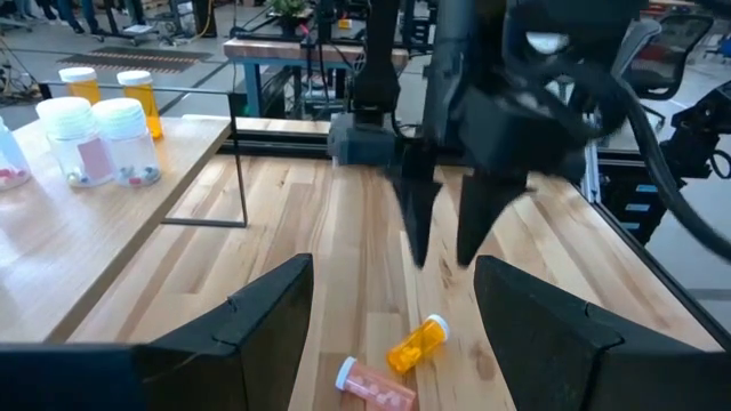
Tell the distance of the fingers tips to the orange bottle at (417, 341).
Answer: 25.9 cm.
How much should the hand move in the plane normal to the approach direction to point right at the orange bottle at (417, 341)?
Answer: Right: 3.5 cm, down: 17.9 cm.
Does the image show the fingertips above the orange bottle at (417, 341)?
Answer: Yes.
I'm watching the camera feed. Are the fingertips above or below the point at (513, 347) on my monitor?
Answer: Above.
